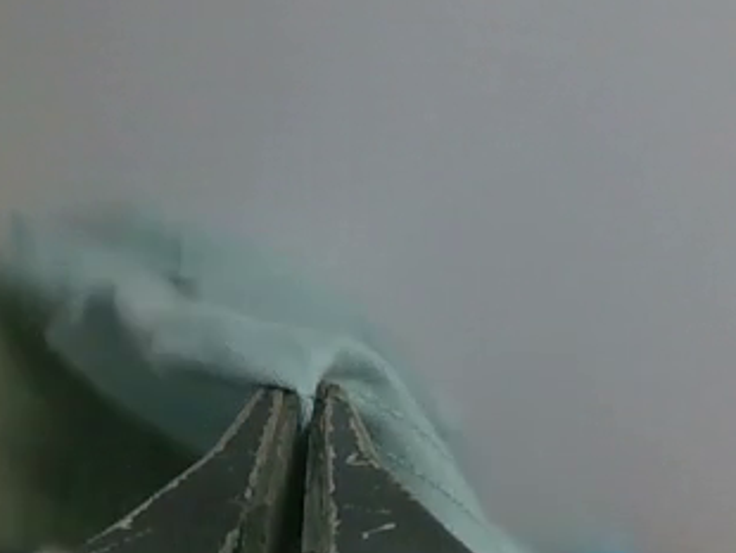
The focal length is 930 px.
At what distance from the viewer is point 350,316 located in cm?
68.2

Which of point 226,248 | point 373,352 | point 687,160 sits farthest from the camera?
point 373,352

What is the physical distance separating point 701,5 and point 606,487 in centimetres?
40.1

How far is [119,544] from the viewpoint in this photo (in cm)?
8.2

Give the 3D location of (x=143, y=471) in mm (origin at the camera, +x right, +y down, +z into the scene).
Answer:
(-166, 144, 680)

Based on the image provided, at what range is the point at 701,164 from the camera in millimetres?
606

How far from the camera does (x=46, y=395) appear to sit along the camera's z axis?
2.160ft

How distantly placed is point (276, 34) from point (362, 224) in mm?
142

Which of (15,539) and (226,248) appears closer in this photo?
(15,539)

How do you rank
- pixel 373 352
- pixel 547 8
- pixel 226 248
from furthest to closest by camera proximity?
pixel 373 352 → pixel 226 248 → pixel 547 8

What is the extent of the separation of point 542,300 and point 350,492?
0.587 m

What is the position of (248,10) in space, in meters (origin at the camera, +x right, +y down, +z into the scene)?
(-0.072, -0.160, 0.559)

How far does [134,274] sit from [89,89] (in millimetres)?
140

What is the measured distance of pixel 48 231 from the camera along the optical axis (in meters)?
0.648

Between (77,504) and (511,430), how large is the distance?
0.334 metres

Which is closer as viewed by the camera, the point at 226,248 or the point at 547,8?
the point at 547,8

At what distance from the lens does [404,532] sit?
0.086 metres

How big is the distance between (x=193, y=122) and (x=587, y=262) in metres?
0.284

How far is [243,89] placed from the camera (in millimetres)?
586

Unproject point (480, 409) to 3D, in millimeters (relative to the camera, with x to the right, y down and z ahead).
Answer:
(88, 104, 729)

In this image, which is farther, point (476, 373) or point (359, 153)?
point (476, 373)

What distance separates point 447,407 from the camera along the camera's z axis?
0.728m

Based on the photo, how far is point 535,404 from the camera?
0.724 meters
